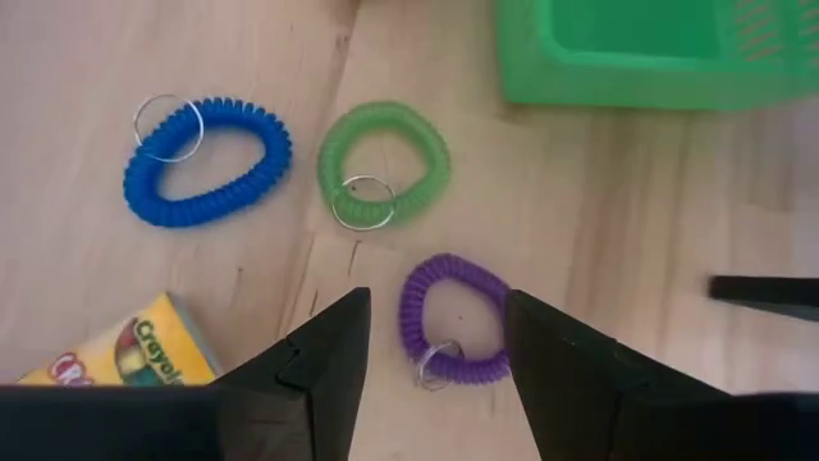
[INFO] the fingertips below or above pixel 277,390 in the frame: Above.
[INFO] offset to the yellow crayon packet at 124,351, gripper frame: Left 9.7 cm / down 2.3 cm / forward 0.9 cm.
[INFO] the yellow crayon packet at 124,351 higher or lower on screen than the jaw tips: Lower.
